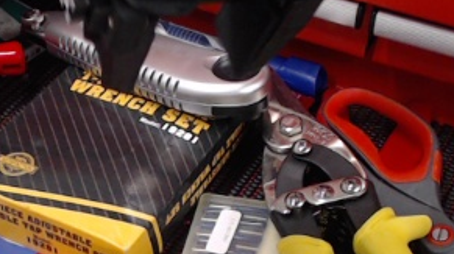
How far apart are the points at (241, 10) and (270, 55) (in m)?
0.020
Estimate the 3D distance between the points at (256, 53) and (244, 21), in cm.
1.4
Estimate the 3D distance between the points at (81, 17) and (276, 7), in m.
0.073
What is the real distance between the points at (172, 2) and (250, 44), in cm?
5.5
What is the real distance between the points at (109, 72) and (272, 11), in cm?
6.2
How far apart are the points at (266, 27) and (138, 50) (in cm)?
5.7
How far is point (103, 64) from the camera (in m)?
0.310
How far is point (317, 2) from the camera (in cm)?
31.8
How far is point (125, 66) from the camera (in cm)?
31.1
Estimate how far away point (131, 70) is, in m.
0.317
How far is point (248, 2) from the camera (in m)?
0.343
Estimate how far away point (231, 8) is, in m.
0.356
